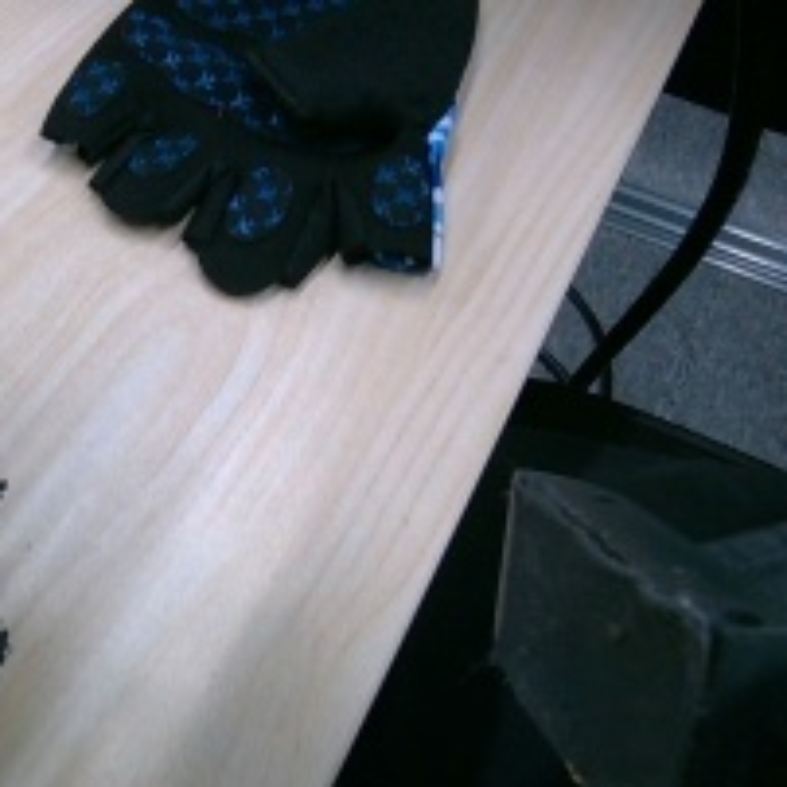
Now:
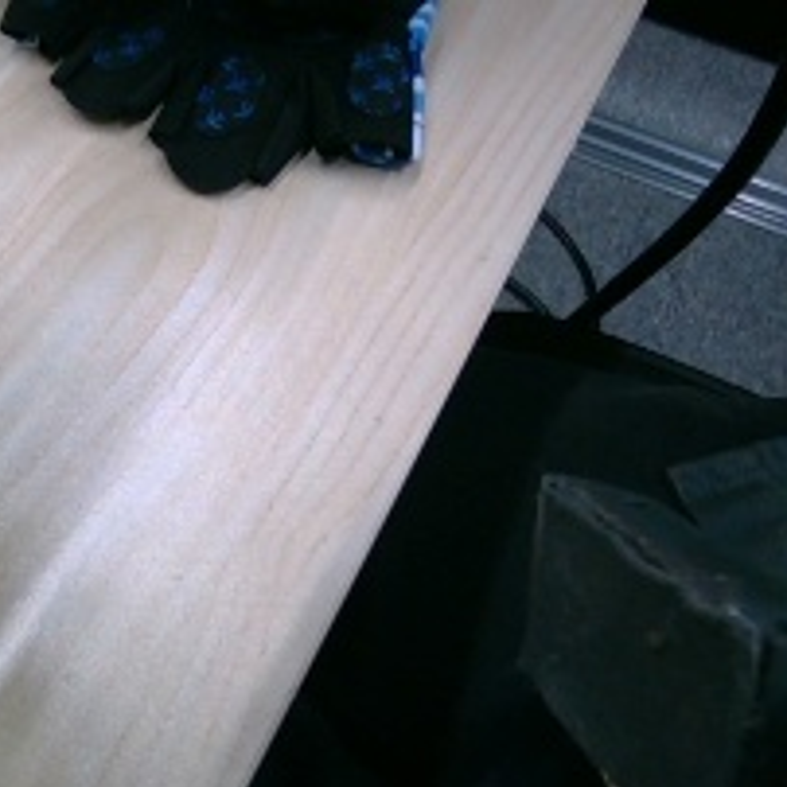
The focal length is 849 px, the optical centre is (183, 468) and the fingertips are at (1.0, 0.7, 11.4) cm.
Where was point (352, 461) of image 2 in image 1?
[380, 560]
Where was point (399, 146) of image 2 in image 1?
[419, 255]
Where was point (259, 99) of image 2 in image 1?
[287, 207]
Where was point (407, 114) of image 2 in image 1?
[427, 225]
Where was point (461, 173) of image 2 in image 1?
[480, 275]
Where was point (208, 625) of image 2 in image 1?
[244, 724]
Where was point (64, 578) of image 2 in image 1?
[105, 675]
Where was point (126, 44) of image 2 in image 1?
[161, 152]
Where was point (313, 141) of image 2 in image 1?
[338, 247]
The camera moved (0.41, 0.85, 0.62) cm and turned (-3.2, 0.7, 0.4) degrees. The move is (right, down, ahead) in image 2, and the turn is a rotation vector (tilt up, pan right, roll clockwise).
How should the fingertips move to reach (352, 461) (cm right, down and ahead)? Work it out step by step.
Same point in image 1: (380, 560)
Lens distortion: small
With the camera's turn undone = (380, 560) rotated by (3.2, -0.7, -0.4) degrees = (369, 511)
Parallax in y = 511 - 461 = 50 px
Pixels from centre = 511 - 468 = 43 px
Depth = (focal length * move down - pixels from centre * move ahead) / parallax = (849 * 0.85 - 43 * 0.62) / 50 = (721.65 - 26.66) / 50 = 694.99 / 50 = 13.9 cm
Right of the camera = (x - centre x) * depth / focal length = (352 - 183) * 13.9 / 849 = 2.8 cm
Down from the camera = (y - centre y) * depth / focal length = (461 - 468) * 13.9 / 849 = -0.1 cm
Offset = (right, down, depth) - fingertips = (2.8, -0.1, 13.9) - (1.0, 0.7, 11.4) = (1.8, -0.8, 2.5) cm
Would closing now pinch that exact spot? no
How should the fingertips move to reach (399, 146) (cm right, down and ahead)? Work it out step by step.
Same point in image 1: (419, 255)
Lens distortion: small
With the camera's turn undone = (419, 255) rotated by (3.2, -0.7, -0.4) degrees = (410, 203)
Parallax in y = 203 - 146 = 57 px
Pixels from centre = 203 - 468 = -265 px
Depth = (focal length * move down - pixels from centre * move ahead) / parallax = (849 * 0.85 - (-265) * 0.62) / 57 = (721.65 - (-164.3)) / 57 = 885.95 / 57 = 15.5 cm
Right of the camera = (x - centre x) * depth / focal length = (399 - 183) * 15.5 / 849 = 3.9 cm
Down from the camera = (y - centre y) * depth / focal length = (146 - 468) * 15.5 / 849 = -5.9 cm
Offset = (right, down, depth) - fingertips = (3.9, -5.9, 15.5) - (1.0, 0.7, 11.4) = (2.9, -6.6, 4.1) cm
Would closing now pinch that exact spot? no
